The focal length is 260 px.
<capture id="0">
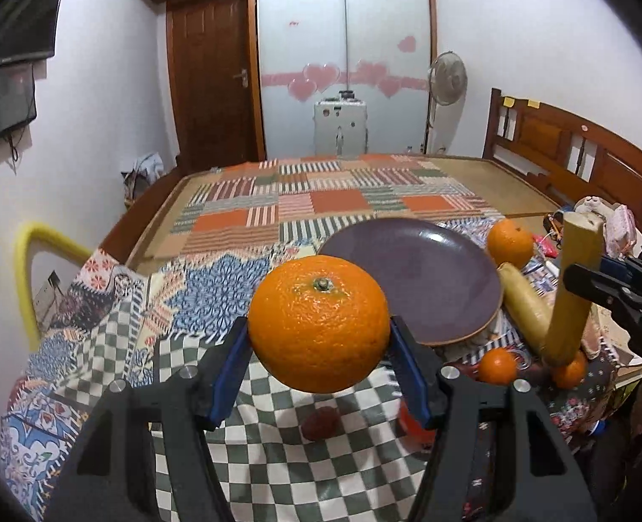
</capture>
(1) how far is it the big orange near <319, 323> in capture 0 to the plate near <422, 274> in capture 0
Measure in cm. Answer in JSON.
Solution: {"value_cm": 20.3}
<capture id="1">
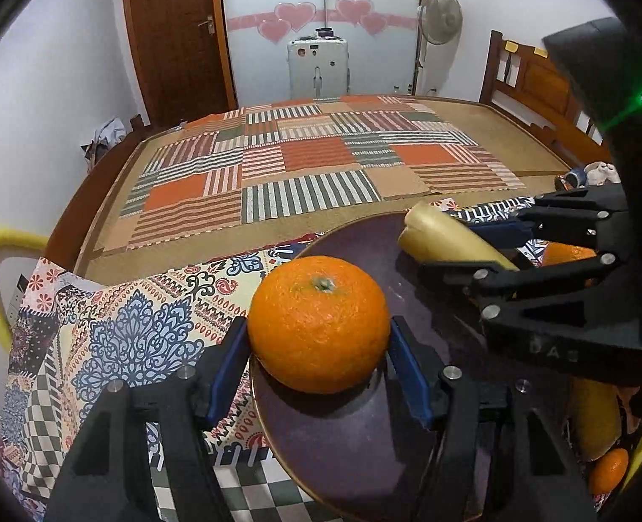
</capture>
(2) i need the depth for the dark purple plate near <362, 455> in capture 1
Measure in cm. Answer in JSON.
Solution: {"value_cm": 9.6}
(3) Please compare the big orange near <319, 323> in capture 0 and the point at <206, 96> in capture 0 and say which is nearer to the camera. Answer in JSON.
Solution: {"value": "big orange near <319, 323> in capture 0"}
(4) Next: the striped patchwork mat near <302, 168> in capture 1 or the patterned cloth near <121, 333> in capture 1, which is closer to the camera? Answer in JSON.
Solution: {"value": "patterned cloth"}
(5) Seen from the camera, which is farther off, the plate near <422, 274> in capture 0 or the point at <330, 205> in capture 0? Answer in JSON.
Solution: {"value": "point at <330, 205> in capture 0"}
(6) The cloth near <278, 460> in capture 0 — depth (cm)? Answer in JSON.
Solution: {"value_cm": 12.4}
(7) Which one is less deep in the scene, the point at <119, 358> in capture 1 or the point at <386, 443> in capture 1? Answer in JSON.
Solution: {"value": "point at <386, 443> in capture 1"}
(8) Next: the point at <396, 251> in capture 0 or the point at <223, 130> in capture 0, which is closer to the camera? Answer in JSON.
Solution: {"value": "point at <396, 251> in capture 0"}
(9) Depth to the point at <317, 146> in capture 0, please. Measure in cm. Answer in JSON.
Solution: {"value_cm": 171.5}
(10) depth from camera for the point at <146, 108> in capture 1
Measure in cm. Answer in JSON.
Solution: {"value_cm": 177.5}
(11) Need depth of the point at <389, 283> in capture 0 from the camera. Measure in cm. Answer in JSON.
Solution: {"value_cm": 25.5}
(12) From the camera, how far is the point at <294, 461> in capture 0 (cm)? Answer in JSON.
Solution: {"value_cm": 12.6}
